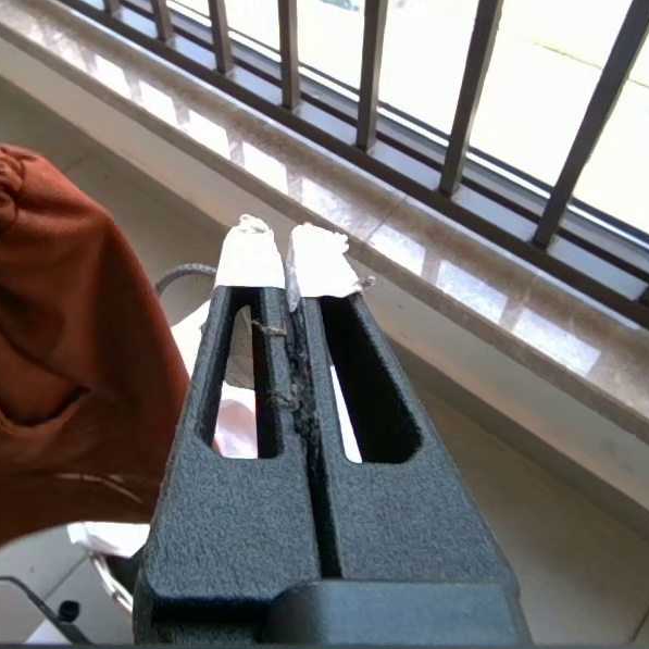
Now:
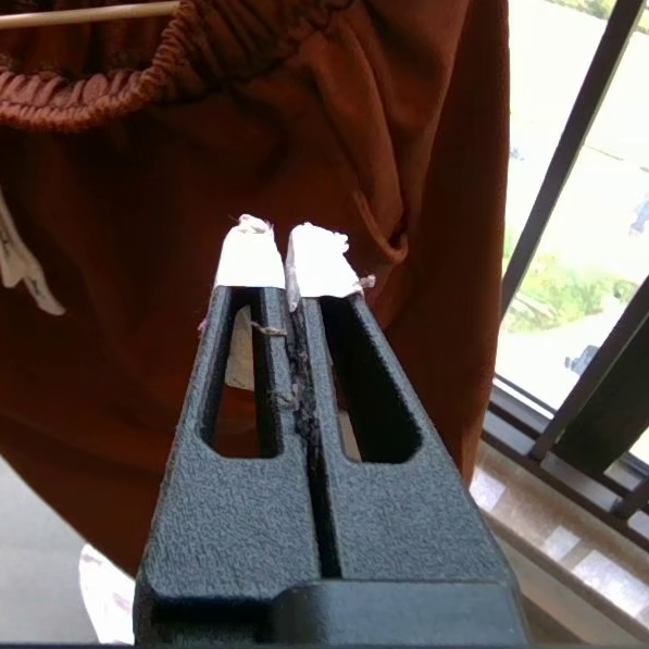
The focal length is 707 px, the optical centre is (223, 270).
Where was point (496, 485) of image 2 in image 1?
[590, 348]
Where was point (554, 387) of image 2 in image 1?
out of view
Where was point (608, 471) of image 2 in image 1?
out of view
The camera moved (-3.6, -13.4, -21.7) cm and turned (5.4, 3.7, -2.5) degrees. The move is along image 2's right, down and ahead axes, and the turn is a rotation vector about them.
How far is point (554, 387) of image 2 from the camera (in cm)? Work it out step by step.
Match in image 1: out of view, so can't triangulate
Depth ≈ 99.2 cm
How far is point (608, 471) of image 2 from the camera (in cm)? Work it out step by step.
Match in image 1: out of view, so can't triangulate
Depth ≈ 96.0 cm
